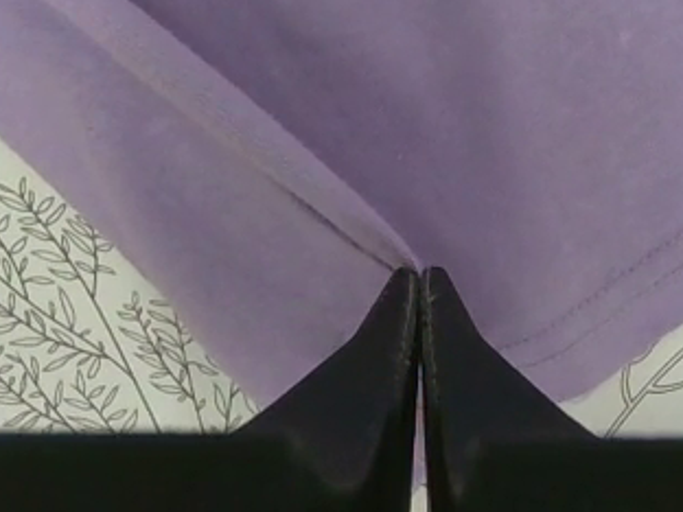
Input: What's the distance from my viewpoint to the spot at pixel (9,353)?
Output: 20.0 centimeters.
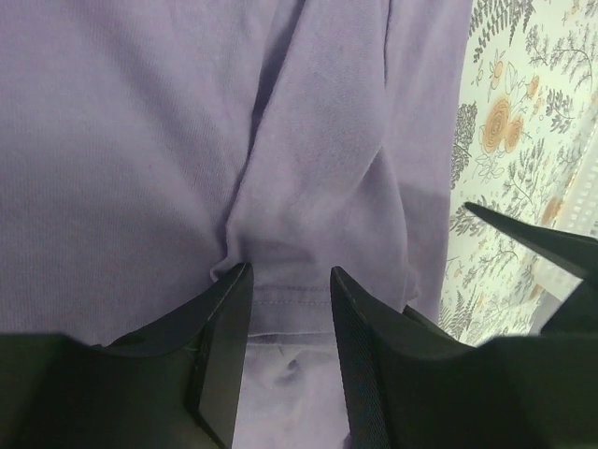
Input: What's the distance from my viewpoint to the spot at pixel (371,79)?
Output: 13.8 centimeters.
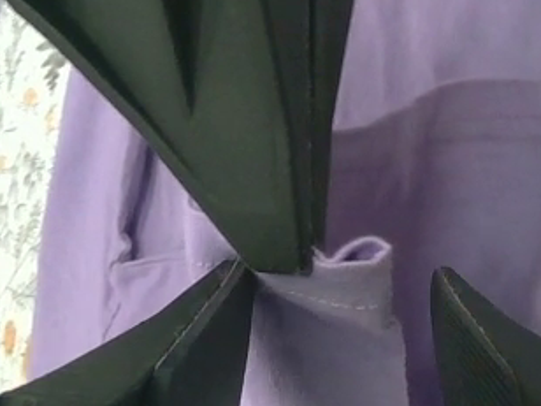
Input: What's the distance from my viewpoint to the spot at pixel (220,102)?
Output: 12.9 centimeters.
